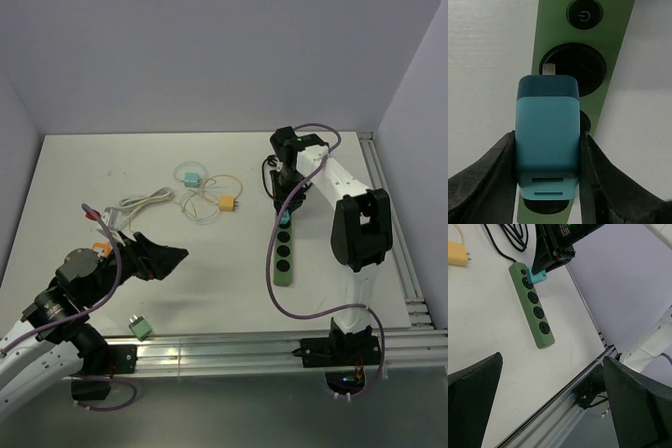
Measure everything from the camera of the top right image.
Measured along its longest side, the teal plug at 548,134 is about 2 inches.
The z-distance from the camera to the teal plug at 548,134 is 5 inches.
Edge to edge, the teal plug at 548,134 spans 1 inch.
